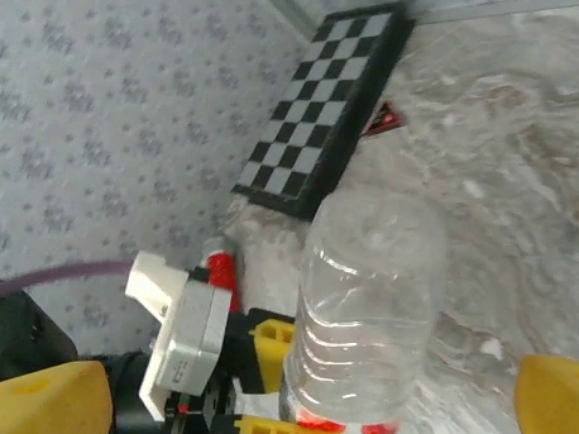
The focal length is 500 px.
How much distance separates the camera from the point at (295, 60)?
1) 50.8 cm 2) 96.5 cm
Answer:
2) 96.5 cm
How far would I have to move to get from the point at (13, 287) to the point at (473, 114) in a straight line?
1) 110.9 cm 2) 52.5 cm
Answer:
2) 52.5 cm
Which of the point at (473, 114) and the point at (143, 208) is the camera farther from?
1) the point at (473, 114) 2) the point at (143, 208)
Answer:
2) the point at (143, 208)
